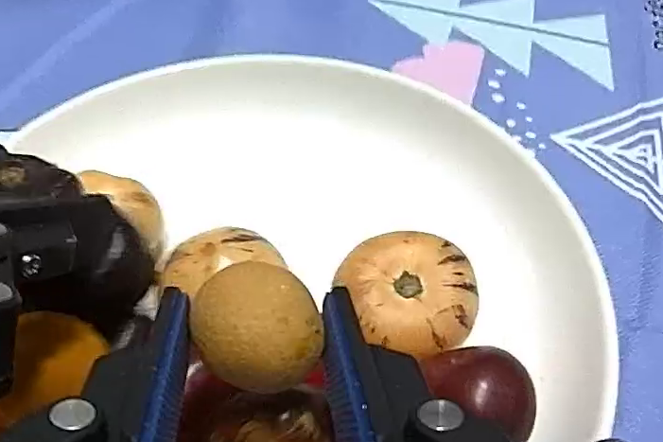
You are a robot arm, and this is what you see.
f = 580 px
Tap the dark fruit @ column 485, row 382 on its left side, camera view. Does the dark fruit @ column 485, row 382 end up farther or closer, relative to the tan fruit @ column 253, row 323?

farther

Scanning the image right to left, which of the dark fruit @ column 485, row 382 or the tan fruit @ column 253, row 323 would the arm reach last?

the tan fruit

